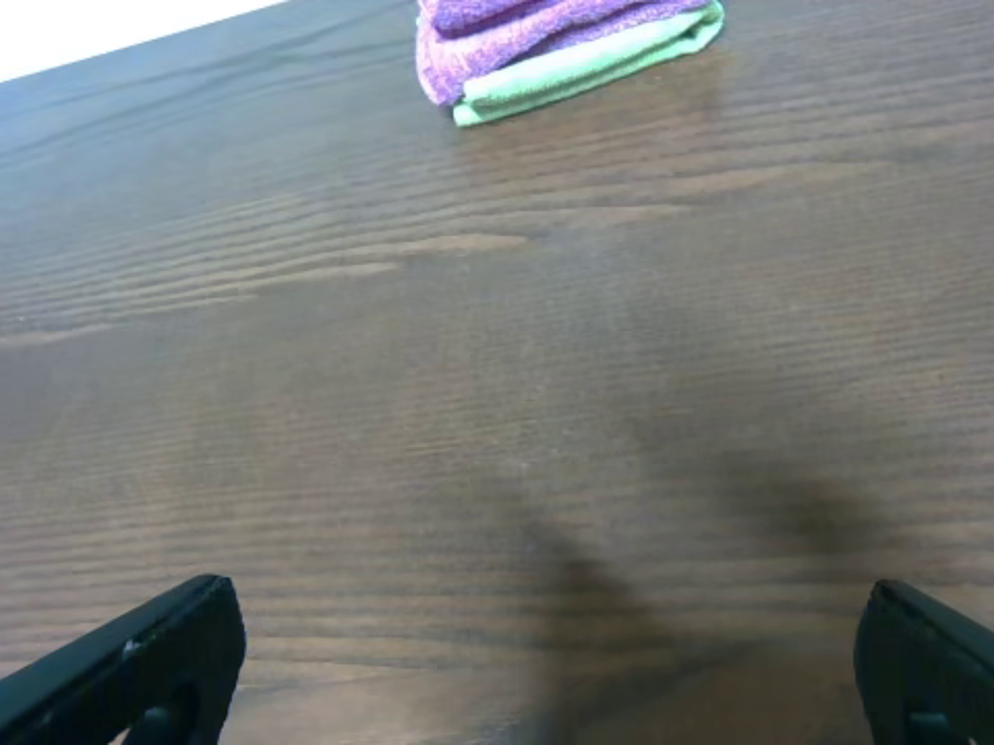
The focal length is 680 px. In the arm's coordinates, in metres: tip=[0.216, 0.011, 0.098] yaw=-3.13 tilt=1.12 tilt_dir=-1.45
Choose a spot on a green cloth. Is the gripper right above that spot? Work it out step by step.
Green cloth: pixel (570, 71)
Where the gripper would land: (627, 736)
Offset right in the picture ~ -0.003 m
Offset up in the picture ~ 0.302 m
Picture right, in the arm's axes = (cos(yaw), sin(yaw)) = (cos(-3.13), sin(-3.13)) = (-1.000, -0.012)
Picture up, in the arm's axes = (-sin(yaw), cos(yaw)) = (0.012, -1.000)
Move = offset right * picture right + offset up * picture up = -0.003 * (-1.000, -0.012) + 0.302 * (0.012, -1.000) = (0.007, -0.302) m
Goal = tip + move = (0.216, 0.011) + (0.007, -0.302) = (0.223, -0.291) m
Length of the move = sqrt(0.007**2 + (-0.302)**2) = 0.302 m
Lined up (within 0.02 m)? 0.302 >= 0.02, so no
